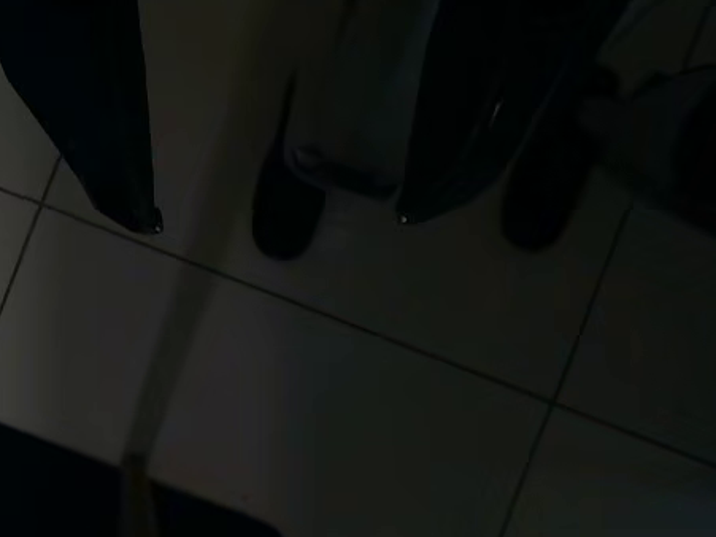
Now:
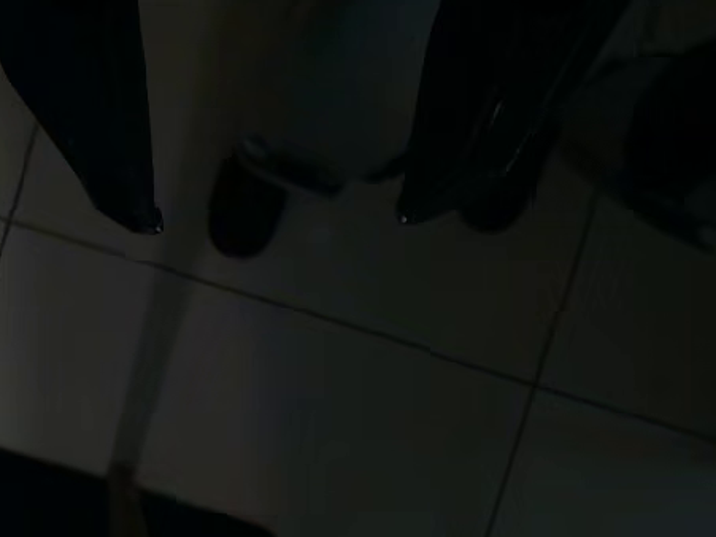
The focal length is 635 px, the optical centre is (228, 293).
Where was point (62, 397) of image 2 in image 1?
[80, 383]
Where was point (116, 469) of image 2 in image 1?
[130, 458]
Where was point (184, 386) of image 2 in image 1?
[203, 380]
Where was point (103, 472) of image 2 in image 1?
[117, 461]
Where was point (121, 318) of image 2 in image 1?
[144, 308]
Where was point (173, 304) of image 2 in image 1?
[197, 297]
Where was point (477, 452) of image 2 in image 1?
[491, 466]
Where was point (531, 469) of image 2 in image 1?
[544, 488]
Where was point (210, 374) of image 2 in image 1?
[229, 369]
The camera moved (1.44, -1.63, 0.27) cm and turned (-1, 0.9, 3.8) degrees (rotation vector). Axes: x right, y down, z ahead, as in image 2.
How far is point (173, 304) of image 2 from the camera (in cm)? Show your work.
Match in image 1: (197, 297)
Lens distortion: small
With the camera's turn undone = (197, 297) rotated by (1, -0.9, -3.8) degrees = (187, 288)
Disparity in y = 288 - 304 = -16 px
Pixels from centre = 288 - 293 = -5 px
Depth = (focal length * move down - pixels from centre * move ahead) / disparity = (635 * (-1.63) - (-5) * 0.27) / (-16) = (-1035.05 - (-1.35)) / (-16) = -1033.7 / (-16) = 64.6 cm
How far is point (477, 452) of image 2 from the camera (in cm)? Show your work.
Match in image 1: (491, 466)
Lens distortion: small
With the camera's turn undone = (491, 466) rotated by (1, -0.9, -3.8) degrees = (489, 436)
Disparity in y = 436 - 452 = -16 px
Pixels from centre = 436 - 293 = 143 px
Depth = (focal length * move down - pixels from centre * move ahead) / disparity = (635 * (-1.63) - 143 * 0.27) / (-16) = (-1035.05 - 38.61) / (-16) = -1073.66 / (-16) = 67.1 cm
